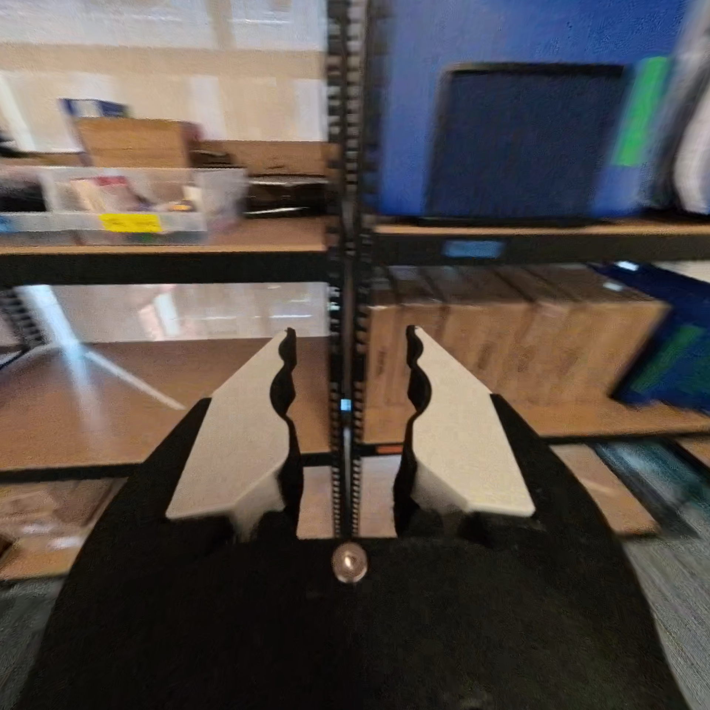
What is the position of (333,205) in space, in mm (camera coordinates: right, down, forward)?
(-34, -233, 464)

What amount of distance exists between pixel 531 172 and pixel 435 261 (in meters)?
0.189

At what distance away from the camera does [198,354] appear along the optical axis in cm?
115.6

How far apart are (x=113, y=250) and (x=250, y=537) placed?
588 millimetres

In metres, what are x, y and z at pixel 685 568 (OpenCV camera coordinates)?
(1.240, 0.802, 1.118)

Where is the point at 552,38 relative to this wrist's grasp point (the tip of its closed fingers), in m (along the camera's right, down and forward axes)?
(0.267, -0.412, 0.247)

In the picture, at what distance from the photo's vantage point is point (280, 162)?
82.6 centimetres

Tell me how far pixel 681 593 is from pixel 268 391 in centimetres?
173.2

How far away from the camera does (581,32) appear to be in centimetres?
40.1

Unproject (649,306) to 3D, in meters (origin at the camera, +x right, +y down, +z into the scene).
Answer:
(0.716, -0.117, 0.725)

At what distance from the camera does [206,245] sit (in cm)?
49.0

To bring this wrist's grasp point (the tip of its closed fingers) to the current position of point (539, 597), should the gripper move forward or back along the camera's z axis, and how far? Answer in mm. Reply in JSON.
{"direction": "back", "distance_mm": 107}

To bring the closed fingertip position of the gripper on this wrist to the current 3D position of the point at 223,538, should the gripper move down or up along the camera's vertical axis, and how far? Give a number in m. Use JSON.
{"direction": "down", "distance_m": 0.050}

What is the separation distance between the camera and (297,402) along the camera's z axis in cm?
93.3

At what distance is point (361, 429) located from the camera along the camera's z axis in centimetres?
74.0

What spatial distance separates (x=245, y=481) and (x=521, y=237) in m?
0.577

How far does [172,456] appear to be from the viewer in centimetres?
7.3

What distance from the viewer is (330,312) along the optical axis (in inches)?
22.13

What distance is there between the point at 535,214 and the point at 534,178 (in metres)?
0.053

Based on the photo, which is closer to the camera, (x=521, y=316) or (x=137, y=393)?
(x=521, y=316)

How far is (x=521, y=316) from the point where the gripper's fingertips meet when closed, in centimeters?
72.1

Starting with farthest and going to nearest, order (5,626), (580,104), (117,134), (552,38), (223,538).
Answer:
(5,626)
(117,134)
(580,104)
(552,38)
(223,538)

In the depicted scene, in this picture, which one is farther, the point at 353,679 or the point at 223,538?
the point at 223,538

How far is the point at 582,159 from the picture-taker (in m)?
0.459

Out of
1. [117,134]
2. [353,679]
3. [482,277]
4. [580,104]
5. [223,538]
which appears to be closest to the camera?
[353,679]

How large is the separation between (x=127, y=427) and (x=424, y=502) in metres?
1.028
